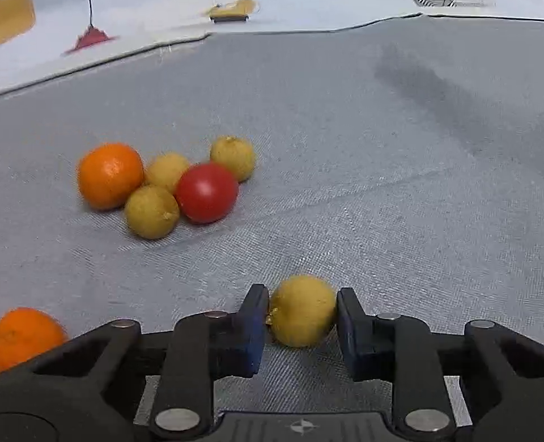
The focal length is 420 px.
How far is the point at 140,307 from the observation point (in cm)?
17.9

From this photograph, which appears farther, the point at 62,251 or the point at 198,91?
the point at 198,91

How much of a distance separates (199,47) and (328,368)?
28.5 cm

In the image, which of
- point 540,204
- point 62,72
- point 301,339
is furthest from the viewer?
point 62,72

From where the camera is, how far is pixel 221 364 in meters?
0.096

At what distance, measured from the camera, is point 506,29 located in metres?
0.369

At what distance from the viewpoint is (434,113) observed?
257 millimetres

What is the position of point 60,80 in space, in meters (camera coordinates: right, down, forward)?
(-0.188, -0.120, 0.326)

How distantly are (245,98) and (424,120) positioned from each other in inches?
4.79

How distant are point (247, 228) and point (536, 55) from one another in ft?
1.085

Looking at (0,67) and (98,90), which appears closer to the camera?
(98,90)

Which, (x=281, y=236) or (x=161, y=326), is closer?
(x=161, y=326)

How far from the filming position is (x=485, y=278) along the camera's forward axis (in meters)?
0.172

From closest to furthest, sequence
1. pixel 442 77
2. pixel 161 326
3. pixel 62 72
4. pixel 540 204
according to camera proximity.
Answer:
pixel 161 326 < pixel 540 204 < pixel 442 77 < pixel 62 72

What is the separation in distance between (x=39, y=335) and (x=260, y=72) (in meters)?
0.238

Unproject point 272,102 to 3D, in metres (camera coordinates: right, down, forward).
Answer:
(0.000, -0.079, 0.277)

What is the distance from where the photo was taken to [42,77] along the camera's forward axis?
33.4 cm

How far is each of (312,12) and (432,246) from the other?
28.7cm

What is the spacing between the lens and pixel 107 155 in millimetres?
214

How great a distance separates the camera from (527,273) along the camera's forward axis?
0.558 ft

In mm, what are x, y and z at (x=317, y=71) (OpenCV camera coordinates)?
(33, -112, 303)

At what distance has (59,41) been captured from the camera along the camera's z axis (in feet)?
1.245

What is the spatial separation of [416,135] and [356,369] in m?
0.186
